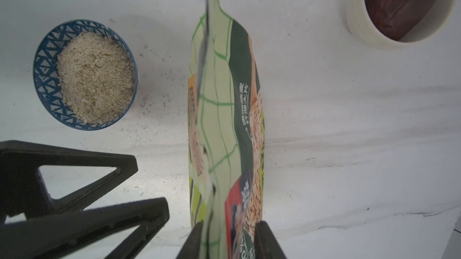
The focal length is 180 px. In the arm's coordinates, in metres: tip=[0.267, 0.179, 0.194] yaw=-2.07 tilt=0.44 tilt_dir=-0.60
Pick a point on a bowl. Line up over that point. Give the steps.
Bowl: at (45, 77)
Spot straight below the gripper: (227, 161)
Gap right in the image ≈ -0.216 m
Gap up in the image ≈ 0.104 m
Image right, in the arm's axes = (cos(yaw), sin(yaw)) = (cos(-2.07), sin(-2.07)) = (-0.479, -0.878)
Image up, in the arm's axes = (-sin(yaw), cos(yaw)) = (0.878, -0.479)
Move = gap right · image right + gap up · image up = -0.216 · (-0.479, -0.878) + 0.104 · (0.878, -0.479) = (0.195, 0.140) m
New position = tip + move = (0.267, 0.179) + (0.195, 0.140) = (0.462, 0.319) m
Distance to move = √(0.195² + 0.140²) = 0.240 m
Lined up before the move (within 0.02 m)? 0.240 ≥ 0.02, so no
